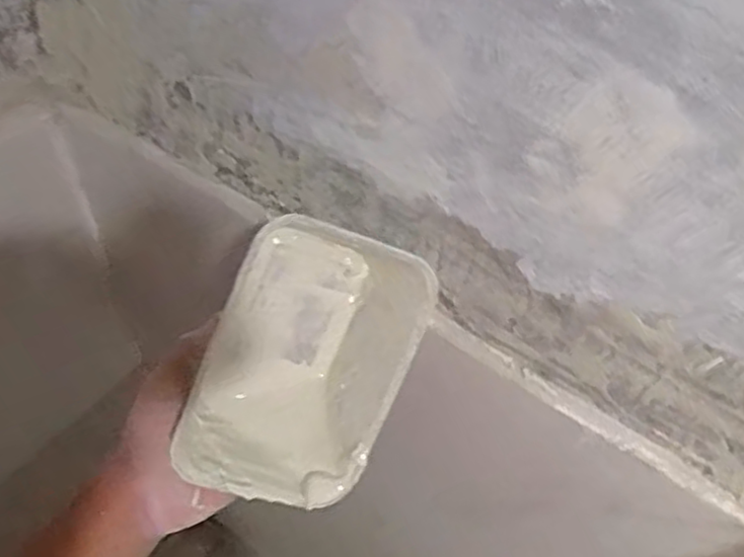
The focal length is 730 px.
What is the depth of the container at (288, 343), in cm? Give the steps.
Edge pixels: (359, 235), (248, 500)
Real size: about 18.5 cm
Size in pixels = sqrt((359 - 248)^2 + (500 - 235)^2) = 287 px
Depth = focal length * real size / size in pixels = 730 * 18.5 / 287 = 47.1 cm
